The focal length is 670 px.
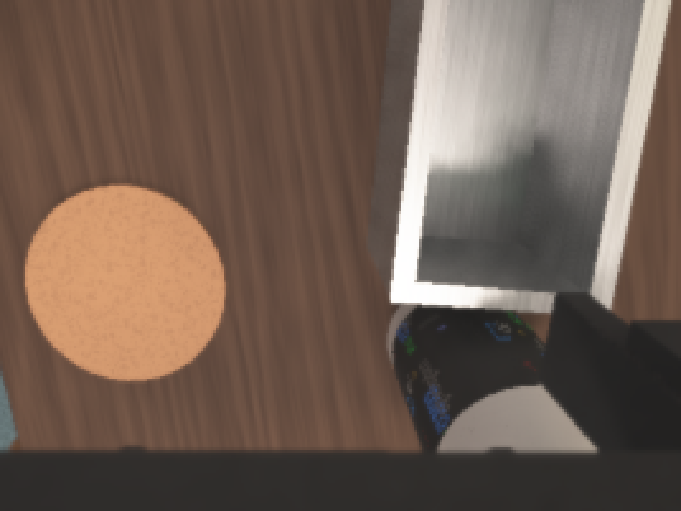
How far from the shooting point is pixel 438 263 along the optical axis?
0.883 ft

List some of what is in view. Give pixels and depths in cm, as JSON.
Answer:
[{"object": "coaster", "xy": [125, 283], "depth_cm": 30.6}, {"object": "bin", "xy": [514, 118], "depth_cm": 30.1}]

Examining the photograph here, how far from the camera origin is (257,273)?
314mm

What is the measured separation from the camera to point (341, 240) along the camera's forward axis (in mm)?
313

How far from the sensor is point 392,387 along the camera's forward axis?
0.334 metres

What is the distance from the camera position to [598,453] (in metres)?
0.065
